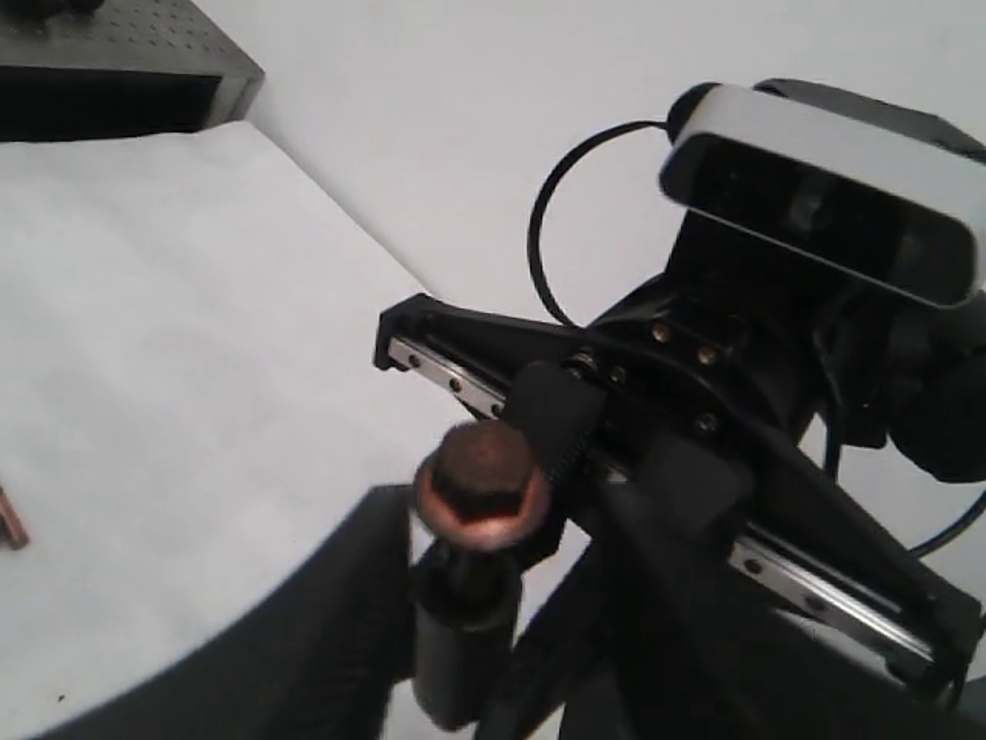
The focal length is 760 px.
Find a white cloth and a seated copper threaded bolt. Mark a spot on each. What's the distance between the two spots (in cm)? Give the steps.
White cloth: pixel (201, 415), depth ~ 52.7 cm
Seated copper threaded bolt: pixel (481, 489), depth ~ 9.7 cm
Gap across the image ~ 20.3 cm
Depth gap = 52.7 - 9.7 = 43.0 cm
Straight-line distance = sqrt(gap across the image**2 + depth gap**2) = sqrt(20.3**2 + 43.0**2) = 47.6 cm
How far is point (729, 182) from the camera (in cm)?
17.9
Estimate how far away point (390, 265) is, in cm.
82.2
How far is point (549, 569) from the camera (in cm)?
64.3
